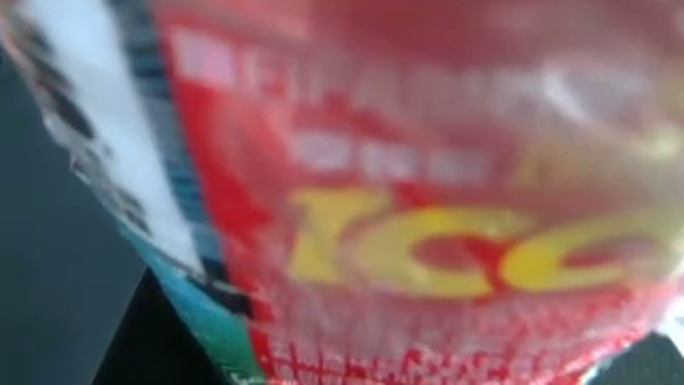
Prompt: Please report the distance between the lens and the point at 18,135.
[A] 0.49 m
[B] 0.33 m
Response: B

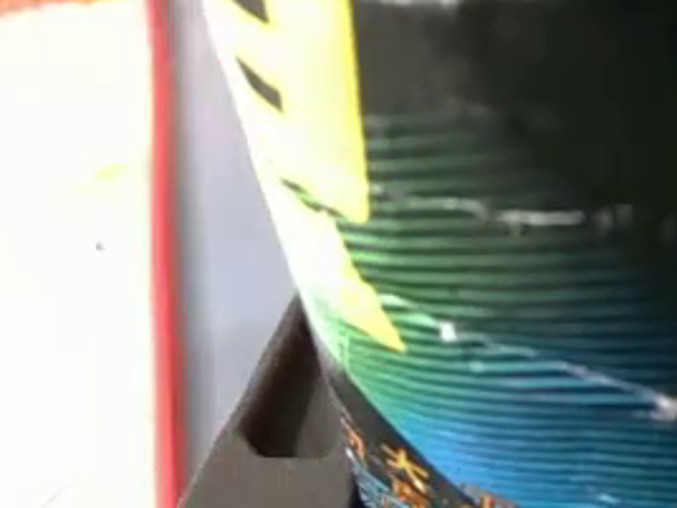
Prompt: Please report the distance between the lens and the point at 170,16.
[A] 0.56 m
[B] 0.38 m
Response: B

